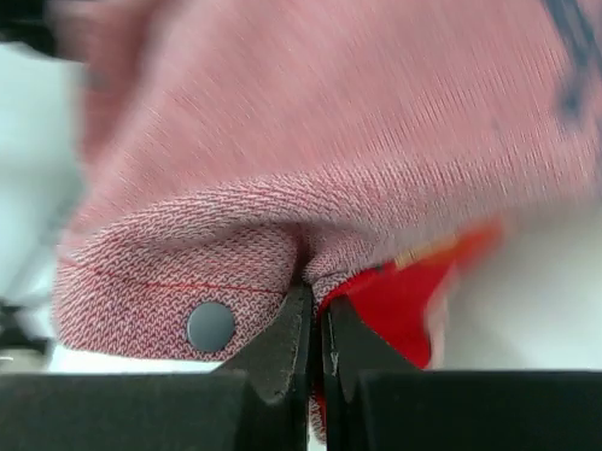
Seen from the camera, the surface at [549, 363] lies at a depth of 11 inches.
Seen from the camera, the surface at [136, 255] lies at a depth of 5 inches.
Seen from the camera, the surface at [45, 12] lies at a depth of 13 inches.
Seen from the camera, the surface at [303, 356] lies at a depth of 3 inches.
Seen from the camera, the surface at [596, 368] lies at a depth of 10 inches.
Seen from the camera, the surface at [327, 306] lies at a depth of 5 inches.
